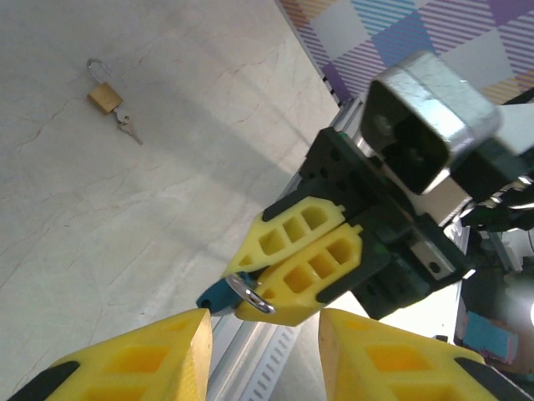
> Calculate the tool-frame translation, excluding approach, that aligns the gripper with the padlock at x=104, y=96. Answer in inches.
Shift 6.2 in to the left and 0.9 in up.
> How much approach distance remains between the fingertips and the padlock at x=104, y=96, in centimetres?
27.1 cm ahead.
